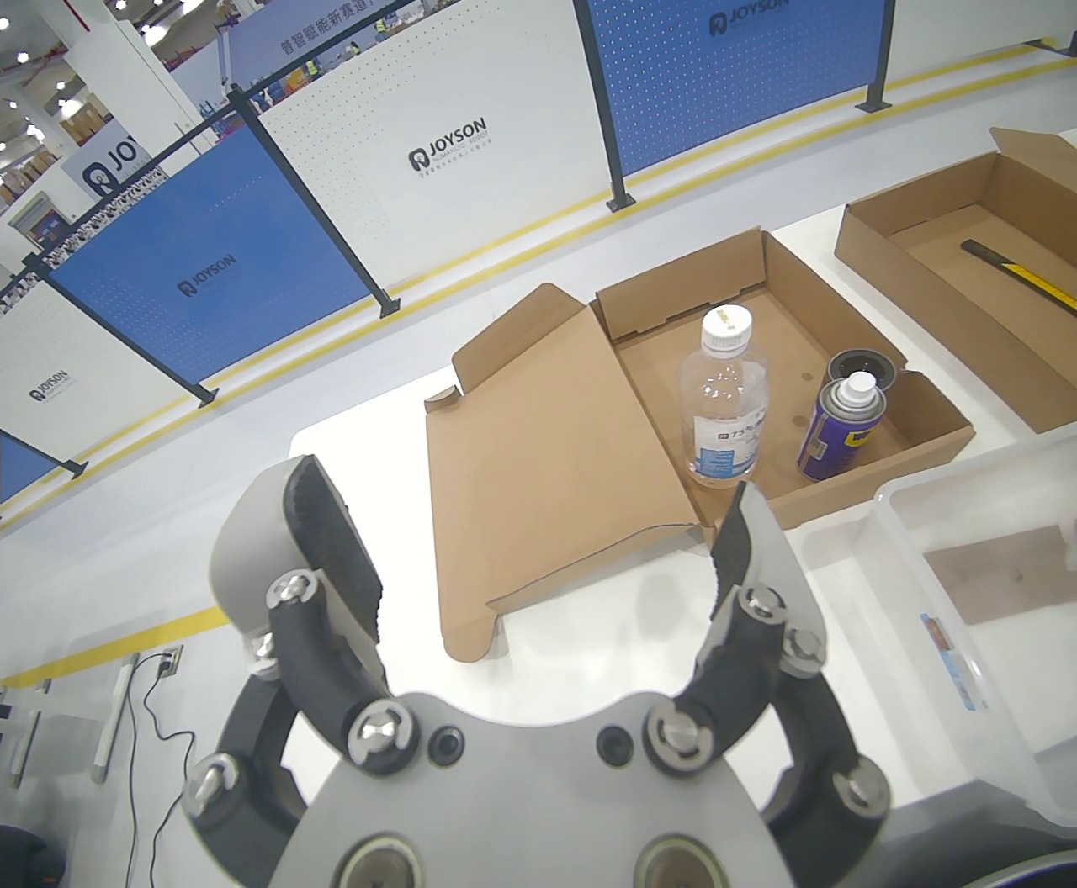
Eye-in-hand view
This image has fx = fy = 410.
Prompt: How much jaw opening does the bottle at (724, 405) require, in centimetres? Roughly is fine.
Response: Approx. 6 cm

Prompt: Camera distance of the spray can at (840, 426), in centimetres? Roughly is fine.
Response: Approx. 30 cm

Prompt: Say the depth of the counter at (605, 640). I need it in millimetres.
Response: Approx. 355 mm

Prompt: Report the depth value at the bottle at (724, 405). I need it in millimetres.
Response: Approx. 289 mm

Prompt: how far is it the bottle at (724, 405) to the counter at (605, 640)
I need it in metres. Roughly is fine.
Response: Approx. 0.22 m

